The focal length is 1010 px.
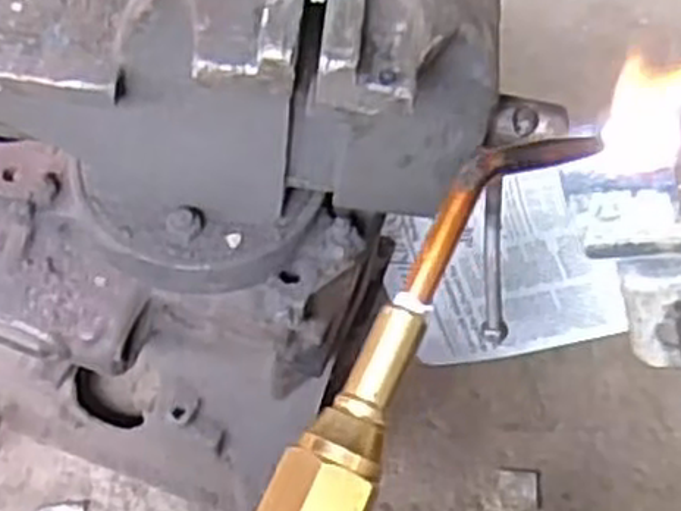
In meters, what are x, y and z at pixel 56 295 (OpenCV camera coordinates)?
(-0.195, 0.028, 0.683)

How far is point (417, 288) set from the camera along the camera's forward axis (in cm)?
27.8

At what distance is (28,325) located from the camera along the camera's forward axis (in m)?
0.67

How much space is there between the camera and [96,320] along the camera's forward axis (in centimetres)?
67.5

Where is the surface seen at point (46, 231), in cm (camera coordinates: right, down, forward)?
(-20.5, -1.7, 69.3)

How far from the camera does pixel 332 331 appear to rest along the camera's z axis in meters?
0.70

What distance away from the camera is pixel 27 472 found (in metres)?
0.90

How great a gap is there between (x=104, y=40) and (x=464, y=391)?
1.877 feet

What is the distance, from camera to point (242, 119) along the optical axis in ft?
1.83

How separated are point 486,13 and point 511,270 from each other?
52.7 cm

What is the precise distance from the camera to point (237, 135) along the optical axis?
1.863 ft

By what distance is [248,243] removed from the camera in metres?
0.63

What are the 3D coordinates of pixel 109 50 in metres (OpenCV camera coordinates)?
(-0.120, -0.106, 0.517)

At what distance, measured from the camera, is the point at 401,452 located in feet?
3.09
